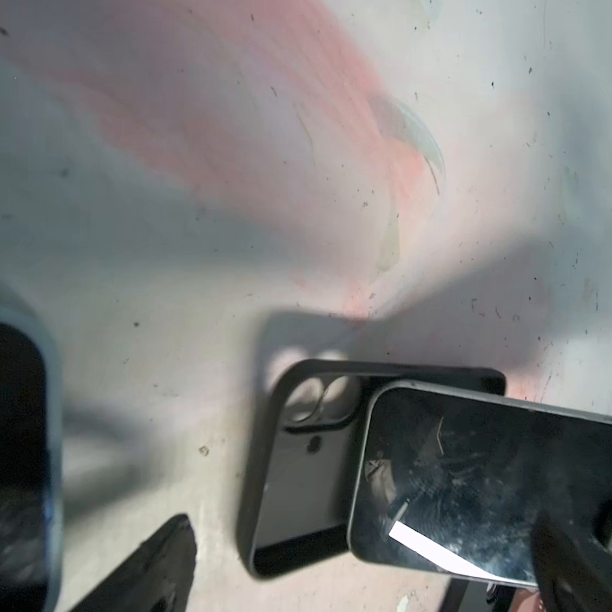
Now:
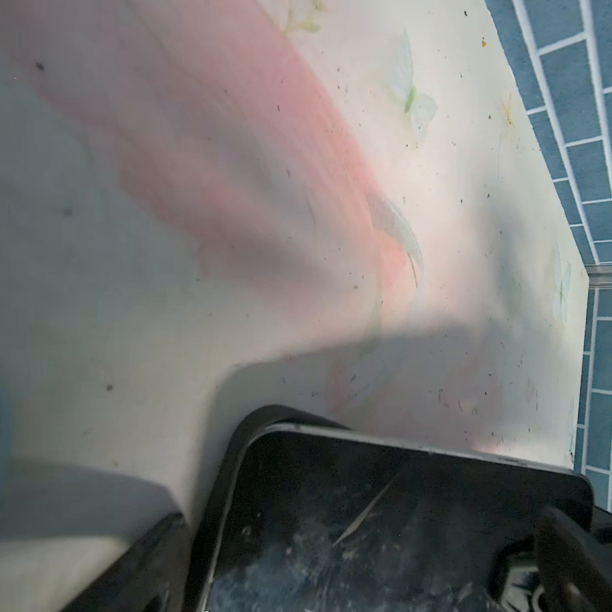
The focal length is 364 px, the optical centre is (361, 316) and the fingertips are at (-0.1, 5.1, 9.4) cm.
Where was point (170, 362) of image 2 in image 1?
[187, 298]
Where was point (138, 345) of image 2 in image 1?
[156, 286]
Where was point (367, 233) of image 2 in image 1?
[374, 143]
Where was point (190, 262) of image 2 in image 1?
[186, 203]
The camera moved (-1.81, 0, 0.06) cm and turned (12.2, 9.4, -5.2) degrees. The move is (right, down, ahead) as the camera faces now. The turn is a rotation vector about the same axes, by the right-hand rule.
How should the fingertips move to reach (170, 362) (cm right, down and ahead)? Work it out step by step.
Same point in image 1: (187, 298)
Lens distortion: small
Corrected for the turn = (187, 298) rotated by (-12.2, -9.4, 5.2) degrees = (104, 358)
Shift in x = 104 − 170 = -66 px
Pixels from centre = 104 − 361 = -257 px
Depth = (focal length × move right − pixels from centre × move ahead) ÷ shift = (364 × (-1.81) − (-257) × 0.06) ÷ (-66) = (-658.84 − (-15.42)) ÷ (-66) = -643.42 ÷ (-66) = 9.7 cm
Right of the camera = (x − centre x) × depth ÷ focal length = (170 − 361) × 9.7 ÷ 364 = -5.1 cm
Down from the camera = (y − centre y) × depth ÷ focal length = (362 − 316) × 9.7 ÷ 364 = 1.2 cm
From the fingertips = (right, down, depth) − fingertips = (-5.1, 1.2, 9.7) − (-0.1, 5.1, 9.4) = (-5.0, -3.9, 0.3) cm
Would closing now pinch that exact spot? no
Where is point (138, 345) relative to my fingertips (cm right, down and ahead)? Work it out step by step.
Same point in image 1: (156, 286)
Lens distortion: small
Corrected for the turn = (156, 286) rotated by (-12.2, -9.4, 5.2) degrees = (69, 341)
Shift in x = 69 − 138 = -69 px
Pixels from centre = 69 − 361 = -292 px
Depth = (focal length × move right − pixels from centre × move ahead) ÷ shift = (364 × (-1.81) − (-292) × 0.06) ÷ (-69) = (-658.84 − (-17.52)) ÷ (-69) = -641.32 ÷ (-69) = 9.3 cm
Right of the camera = (x − centre x) × depth ÷ focal length = (138 − 361) × 9.3 ÷ 364 = -5.7 cm
Down from the camera = (y − centre y) × depth ÷ focal length = (345 − 316) × 9.3 ÷ 364 = 0.7 cm
From the fingertips = (right, down, depth) − fingertips = (-5.7, 0.7, 9.3) − (-0.1, 5.1, 9.4) = (-5.6, -4.4, -0.1) cm
Would closing now pinch that exact spot? no
